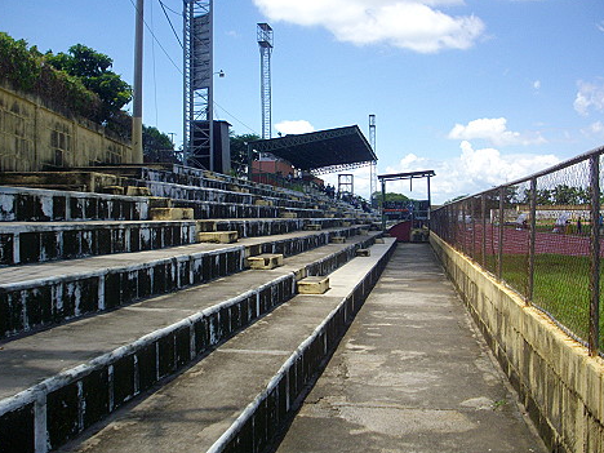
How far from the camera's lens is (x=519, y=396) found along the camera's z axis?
4.21 metres

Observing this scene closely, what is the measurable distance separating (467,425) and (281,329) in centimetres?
165

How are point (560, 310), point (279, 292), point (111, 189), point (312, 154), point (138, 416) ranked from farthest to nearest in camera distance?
point (312, 154) > point (111, 189) > point (279, 292) > point (560, 310) > point (138, 416)

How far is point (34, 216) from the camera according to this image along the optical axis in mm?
4985

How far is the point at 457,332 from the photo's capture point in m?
6.73

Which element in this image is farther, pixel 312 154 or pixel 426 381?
pixel 312 154

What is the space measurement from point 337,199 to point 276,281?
35.0 meters

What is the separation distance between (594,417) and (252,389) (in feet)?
5.48

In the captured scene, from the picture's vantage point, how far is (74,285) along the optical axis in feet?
11.4

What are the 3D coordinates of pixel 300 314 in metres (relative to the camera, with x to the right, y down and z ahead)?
(-0.02, 0.84, 5.48)

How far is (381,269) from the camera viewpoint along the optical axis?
13604 millimetres

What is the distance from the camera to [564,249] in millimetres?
3463

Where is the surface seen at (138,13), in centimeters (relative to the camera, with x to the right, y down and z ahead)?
(-360, -470, 1237)

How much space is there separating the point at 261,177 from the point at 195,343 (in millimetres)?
18849

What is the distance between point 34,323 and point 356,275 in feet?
21.4

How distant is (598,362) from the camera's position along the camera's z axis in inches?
103

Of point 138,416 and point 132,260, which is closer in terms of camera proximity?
point 138,416

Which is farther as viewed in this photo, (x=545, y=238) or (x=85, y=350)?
(x=545, y=238)

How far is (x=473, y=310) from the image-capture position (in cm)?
764

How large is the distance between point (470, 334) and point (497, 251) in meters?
1.33

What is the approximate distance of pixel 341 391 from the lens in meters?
4.35

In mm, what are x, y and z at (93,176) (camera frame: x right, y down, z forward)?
(-2519, -611, 6865)

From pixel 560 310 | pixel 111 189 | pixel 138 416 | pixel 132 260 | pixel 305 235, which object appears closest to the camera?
pixel 138 416
